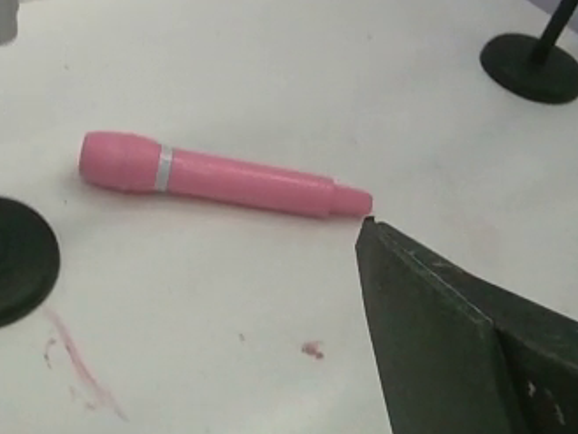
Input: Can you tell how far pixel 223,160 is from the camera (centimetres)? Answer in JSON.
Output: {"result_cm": 54.2}
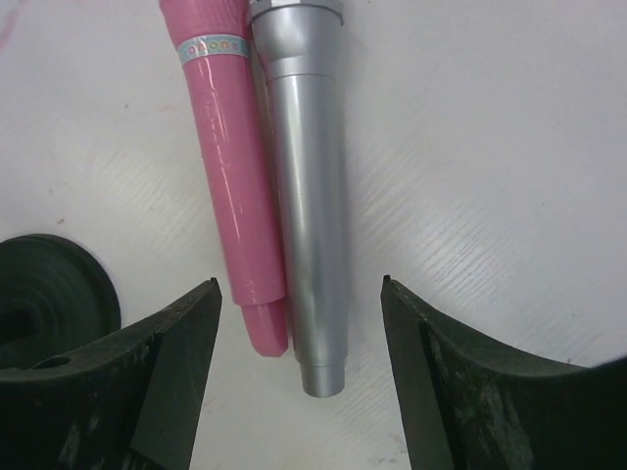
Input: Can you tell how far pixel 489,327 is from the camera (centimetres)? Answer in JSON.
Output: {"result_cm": 22.1}
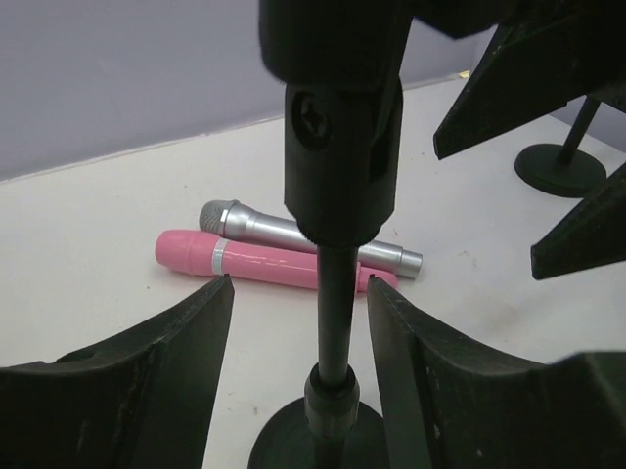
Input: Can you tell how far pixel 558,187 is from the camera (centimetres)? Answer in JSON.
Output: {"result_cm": 47.5}
